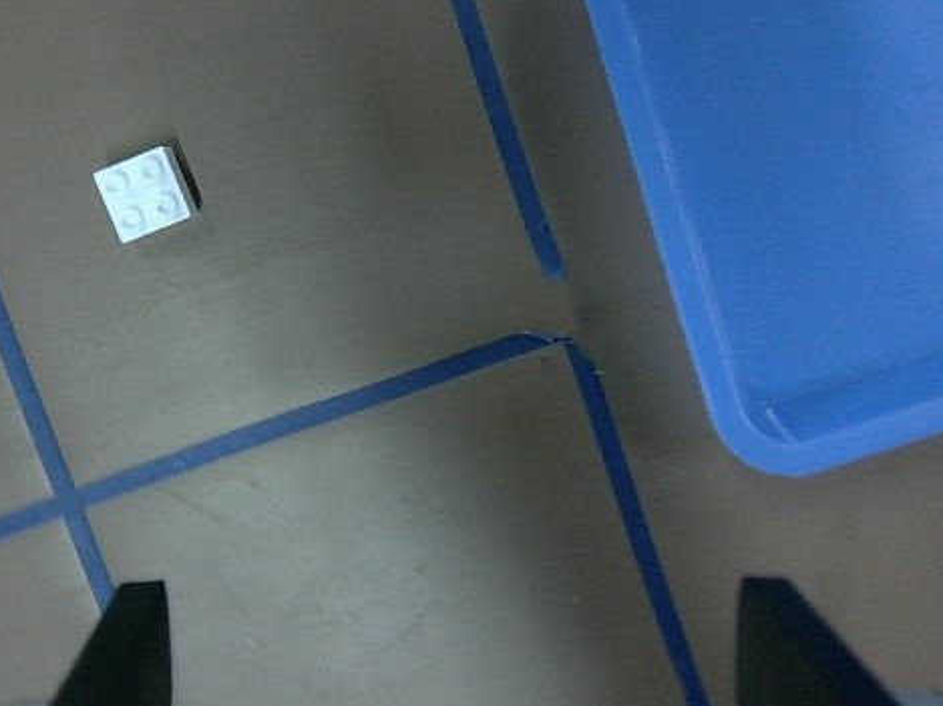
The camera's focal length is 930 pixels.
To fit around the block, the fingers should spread 3.7 cm.
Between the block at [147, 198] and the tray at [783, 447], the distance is 28.8 cm.
